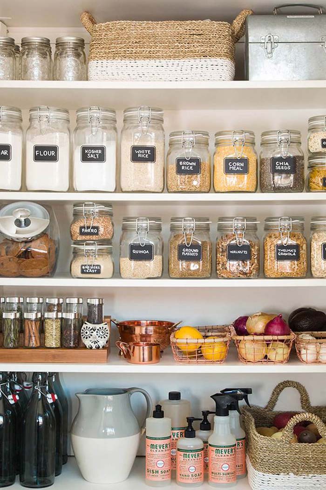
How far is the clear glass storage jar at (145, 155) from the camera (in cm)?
185.7
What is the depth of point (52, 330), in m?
1.878
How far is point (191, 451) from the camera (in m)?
1.829
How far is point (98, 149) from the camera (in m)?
1.856
